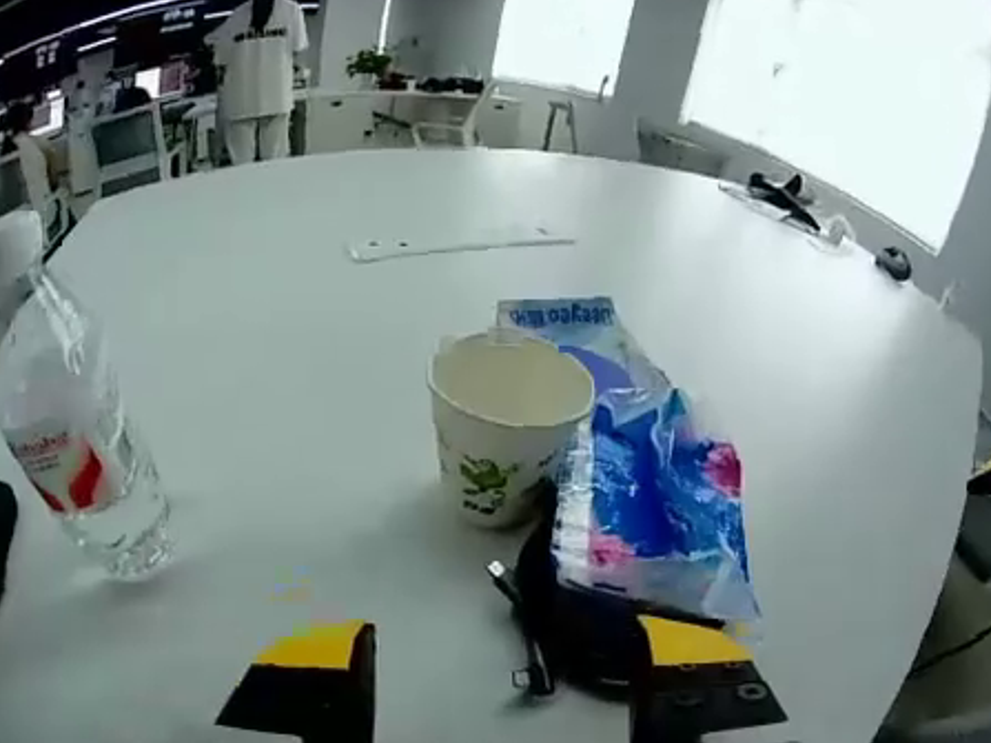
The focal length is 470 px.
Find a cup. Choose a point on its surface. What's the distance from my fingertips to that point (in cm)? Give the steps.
Where the fingertips would meet: pixel (494, 602), depth ≈ 12.4 cm
Cup: pixel (511, 395), depth ≈ 22.6 cm
Ahead = object depth - fingertip depth = 22.6 - 12.4 = 10.2 cm
Right of the fingertips ≈ 0.6 cm
Down from the fingertips ≈ -6.3 cm
Total distance = √(ahead² + right² + down²) = √(10.2² + 0.6² + (-6.3)²) = 12.0 cm
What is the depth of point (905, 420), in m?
0.405
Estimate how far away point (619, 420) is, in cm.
26.9
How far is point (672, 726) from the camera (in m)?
0.064
